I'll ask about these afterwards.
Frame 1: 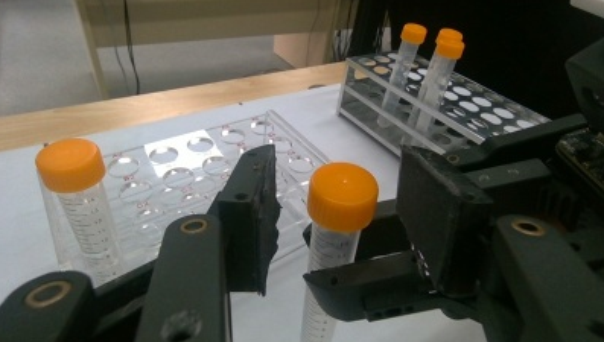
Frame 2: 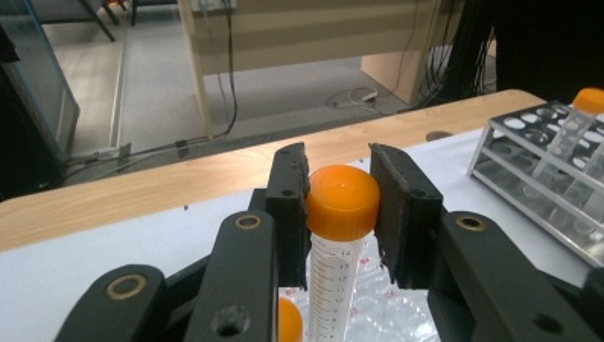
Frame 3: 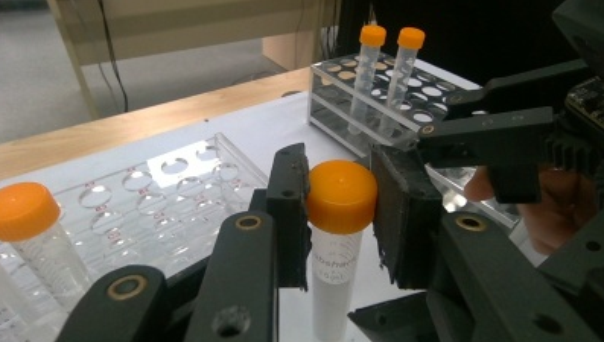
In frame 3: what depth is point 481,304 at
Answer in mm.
Roughly 52 mm from the viewpoint.
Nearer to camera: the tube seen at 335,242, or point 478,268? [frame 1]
Point 478,268 is closer.
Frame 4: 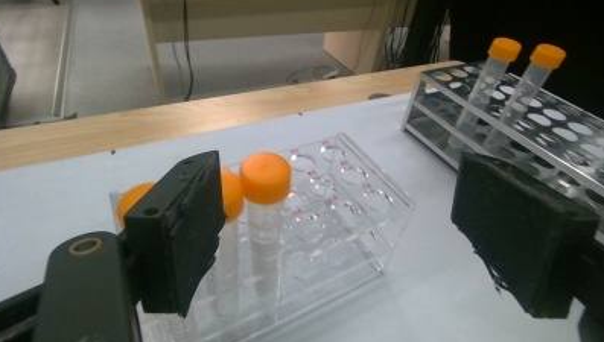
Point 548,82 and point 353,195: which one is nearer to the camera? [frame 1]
That would be point 353,195.
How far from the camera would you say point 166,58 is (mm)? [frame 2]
2562 mm or so.
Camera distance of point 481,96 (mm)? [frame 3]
The camera is 144 mm from point 481,96.
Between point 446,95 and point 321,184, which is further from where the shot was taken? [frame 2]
Point 446,95.
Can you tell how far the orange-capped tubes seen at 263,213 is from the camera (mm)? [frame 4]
Approximately 138 mm.
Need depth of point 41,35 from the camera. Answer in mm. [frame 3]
The depth is 2465 mm.
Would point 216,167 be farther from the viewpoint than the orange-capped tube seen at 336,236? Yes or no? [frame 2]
Yes.
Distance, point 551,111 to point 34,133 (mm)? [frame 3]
Close to 1940 mm.
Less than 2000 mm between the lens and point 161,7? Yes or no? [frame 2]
No.
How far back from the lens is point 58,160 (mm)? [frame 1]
The depth is 121 mm.
